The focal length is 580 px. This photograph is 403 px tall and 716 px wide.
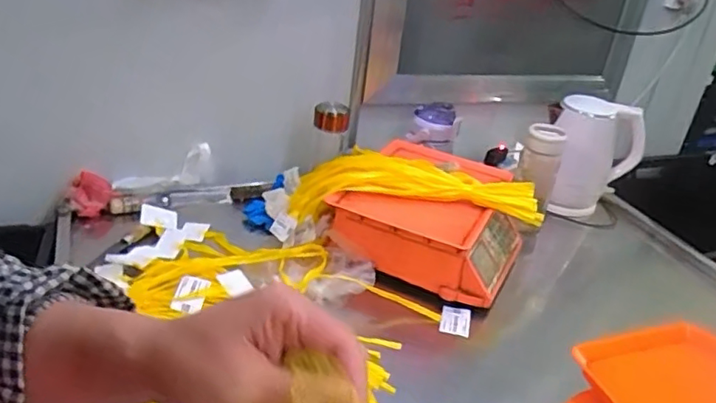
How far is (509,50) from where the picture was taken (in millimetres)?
1449

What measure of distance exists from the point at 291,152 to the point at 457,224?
1.301ft

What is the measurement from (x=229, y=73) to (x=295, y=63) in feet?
0.431

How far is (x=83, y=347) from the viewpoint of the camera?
0.316 metres

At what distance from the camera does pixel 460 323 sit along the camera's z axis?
88.0 cm

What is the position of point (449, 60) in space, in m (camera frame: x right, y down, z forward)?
(0.253, -0.389, 1.604)

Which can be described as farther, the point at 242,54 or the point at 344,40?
the point at 344,40

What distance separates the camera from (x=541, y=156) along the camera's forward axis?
3.518ft

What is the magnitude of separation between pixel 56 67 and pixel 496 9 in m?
0.941

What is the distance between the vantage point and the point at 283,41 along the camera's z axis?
1099 millimetres

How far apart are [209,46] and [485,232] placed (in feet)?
1.919

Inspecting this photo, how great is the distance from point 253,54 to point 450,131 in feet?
1.306

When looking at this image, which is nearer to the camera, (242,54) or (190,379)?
(190,379)

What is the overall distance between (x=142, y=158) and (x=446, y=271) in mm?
600

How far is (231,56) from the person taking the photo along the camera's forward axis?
3.481ft

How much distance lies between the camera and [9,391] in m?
0.324

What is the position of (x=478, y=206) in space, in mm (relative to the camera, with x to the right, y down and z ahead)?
(196, 8, 945)

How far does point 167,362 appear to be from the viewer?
28.2 centimetres

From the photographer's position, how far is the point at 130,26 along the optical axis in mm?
1013

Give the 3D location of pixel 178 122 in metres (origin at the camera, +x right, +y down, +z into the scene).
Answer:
(-0.336, -0.148, 1.090)

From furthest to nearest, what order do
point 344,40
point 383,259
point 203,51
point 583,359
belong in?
point 344,40 → point 203,51 → point 383,259 → point 583,359

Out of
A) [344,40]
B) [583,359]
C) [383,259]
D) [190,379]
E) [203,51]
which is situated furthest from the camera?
[344,40]
